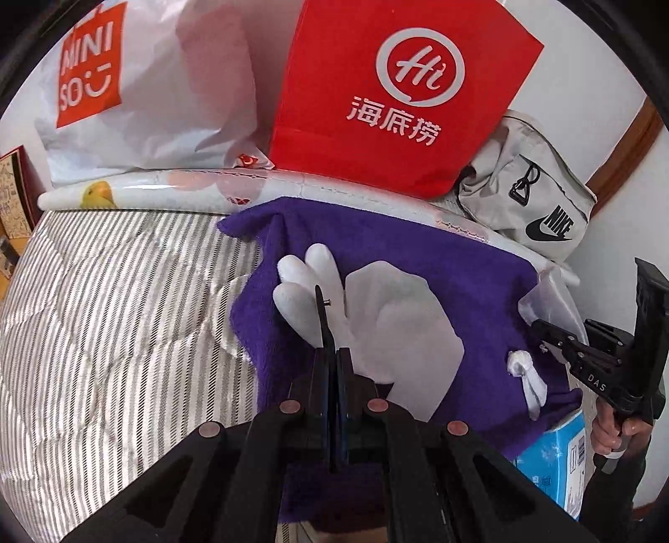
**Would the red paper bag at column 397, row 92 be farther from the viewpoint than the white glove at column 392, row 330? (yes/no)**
yes

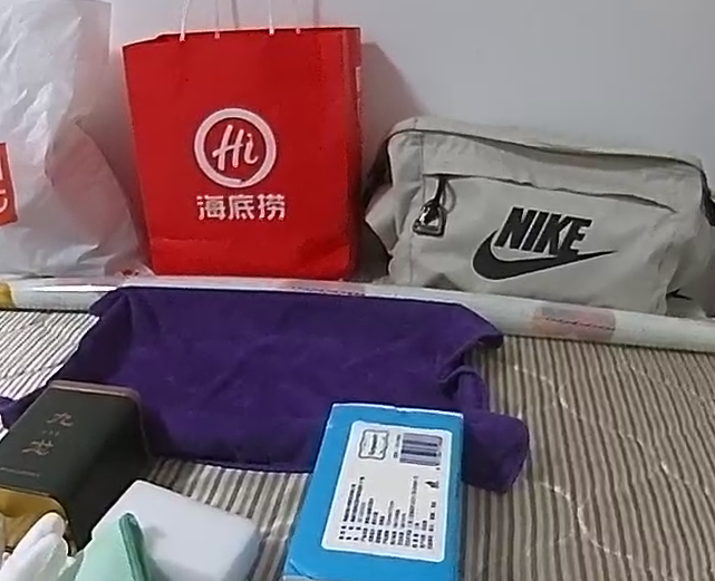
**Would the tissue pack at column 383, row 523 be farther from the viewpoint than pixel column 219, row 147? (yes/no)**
no

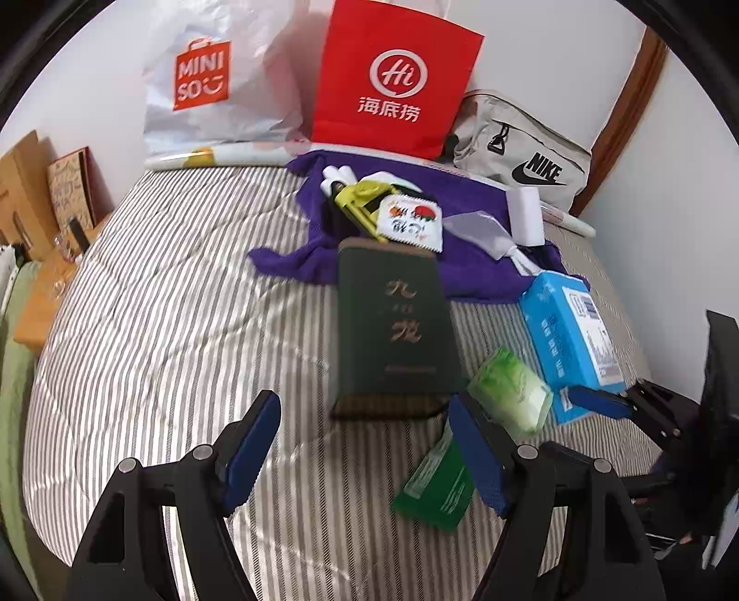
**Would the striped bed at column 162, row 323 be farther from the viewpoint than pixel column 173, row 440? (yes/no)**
yes

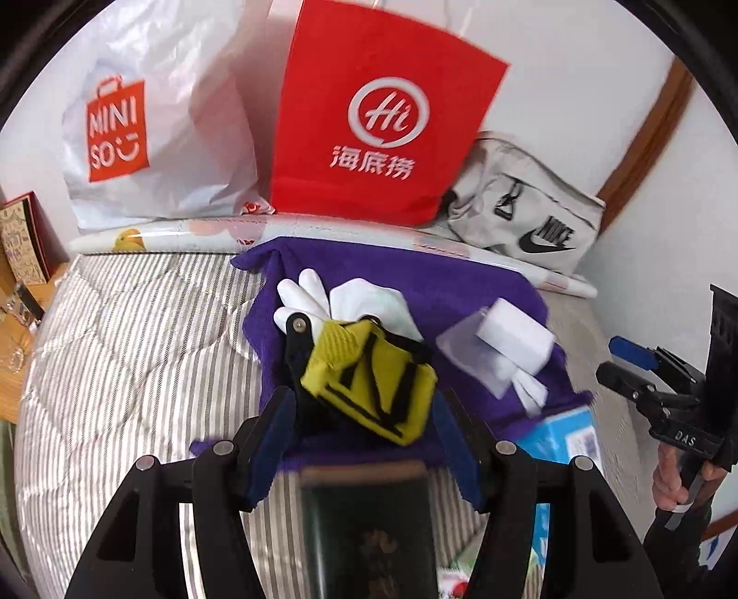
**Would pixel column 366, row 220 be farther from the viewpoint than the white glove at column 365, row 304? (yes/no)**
yes

